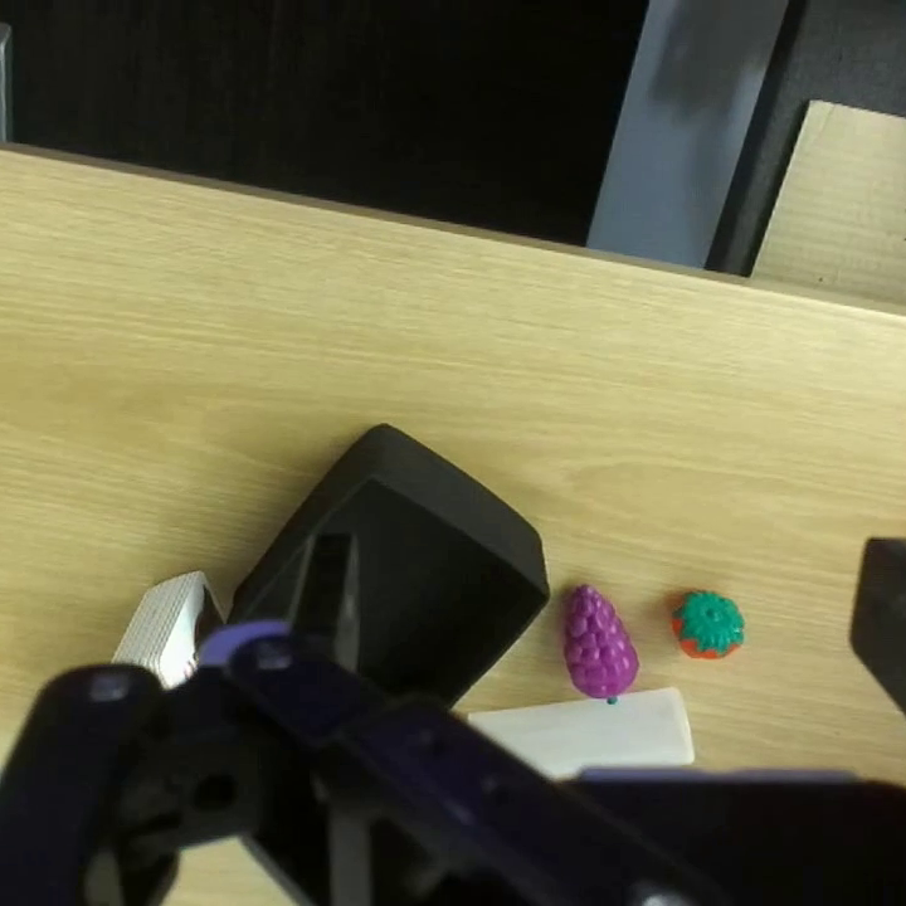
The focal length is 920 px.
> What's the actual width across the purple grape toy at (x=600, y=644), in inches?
Around 1.7 inches
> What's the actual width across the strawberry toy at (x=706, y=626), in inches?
Around 1.9 inches
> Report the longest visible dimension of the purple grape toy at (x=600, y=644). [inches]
Around 3.0 inches
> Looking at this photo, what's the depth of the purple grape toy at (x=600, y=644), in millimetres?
Around 592 millimetres
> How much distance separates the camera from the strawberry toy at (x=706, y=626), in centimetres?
Around 58.2 centimetres
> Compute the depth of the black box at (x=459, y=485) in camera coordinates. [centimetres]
Around 55.8 centimetres
